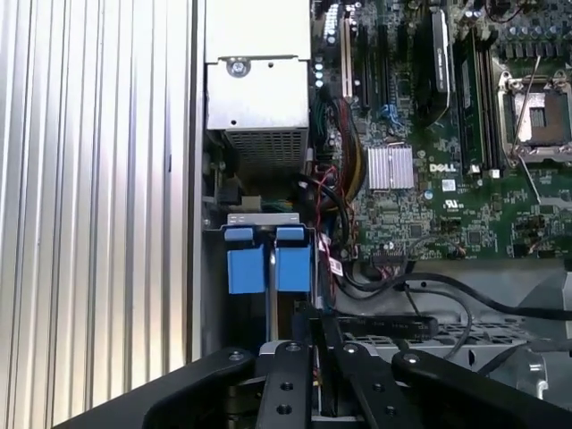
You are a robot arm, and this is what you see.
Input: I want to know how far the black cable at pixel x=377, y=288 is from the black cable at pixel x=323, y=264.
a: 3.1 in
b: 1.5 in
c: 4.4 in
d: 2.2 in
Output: a
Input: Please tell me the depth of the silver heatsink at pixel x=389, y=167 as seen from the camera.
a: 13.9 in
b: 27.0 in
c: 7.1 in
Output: a
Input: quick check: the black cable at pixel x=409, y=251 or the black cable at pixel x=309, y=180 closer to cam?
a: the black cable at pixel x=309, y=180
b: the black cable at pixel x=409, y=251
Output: a
